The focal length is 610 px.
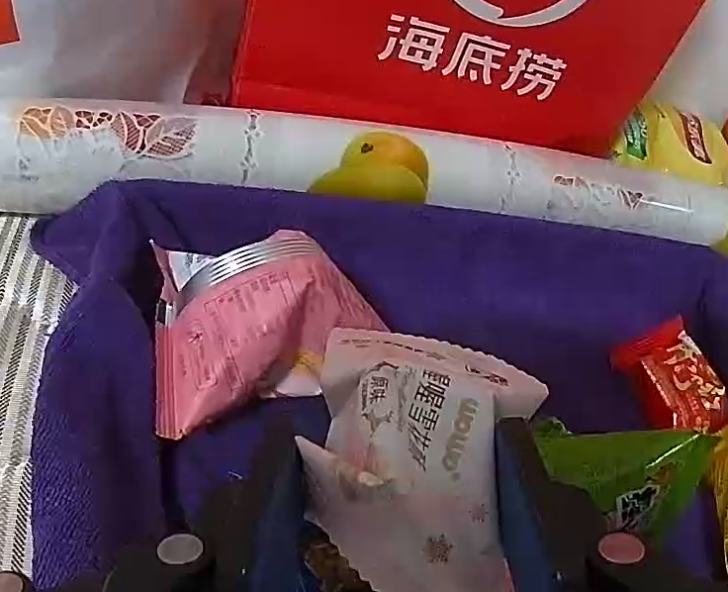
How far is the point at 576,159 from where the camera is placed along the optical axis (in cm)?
29.7

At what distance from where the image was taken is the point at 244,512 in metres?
0.088

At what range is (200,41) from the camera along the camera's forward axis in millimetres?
291

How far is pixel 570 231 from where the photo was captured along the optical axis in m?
0.296

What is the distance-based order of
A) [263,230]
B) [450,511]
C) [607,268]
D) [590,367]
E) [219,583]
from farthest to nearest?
[607,268], [590,367], [263,230], [450,511], [219,583]

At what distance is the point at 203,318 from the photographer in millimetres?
196

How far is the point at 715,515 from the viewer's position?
22.2cm

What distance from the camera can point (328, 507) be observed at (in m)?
0.114

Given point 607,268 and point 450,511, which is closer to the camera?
point 450,511

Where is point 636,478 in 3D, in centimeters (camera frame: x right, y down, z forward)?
(8.7, 6.0, 17.6)

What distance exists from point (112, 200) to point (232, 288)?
0.072 m

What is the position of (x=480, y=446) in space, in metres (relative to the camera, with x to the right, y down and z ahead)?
(0.021, 0.028, 0.110)

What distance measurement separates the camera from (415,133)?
26.9cm

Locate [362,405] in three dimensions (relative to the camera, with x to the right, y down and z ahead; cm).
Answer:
(0.0, 2.1, 11.6)

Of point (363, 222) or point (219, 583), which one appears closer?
point (219, 583)

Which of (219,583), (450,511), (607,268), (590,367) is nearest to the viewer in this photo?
(219,583)

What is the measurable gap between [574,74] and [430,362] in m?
0.234

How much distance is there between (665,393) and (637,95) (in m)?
0.170

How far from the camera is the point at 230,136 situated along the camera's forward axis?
24.2cm

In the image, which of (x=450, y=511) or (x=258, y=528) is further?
(x=450, y=511)

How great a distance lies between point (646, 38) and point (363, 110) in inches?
6.20

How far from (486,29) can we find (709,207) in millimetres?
176

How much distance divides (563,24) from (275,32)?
0.461ft
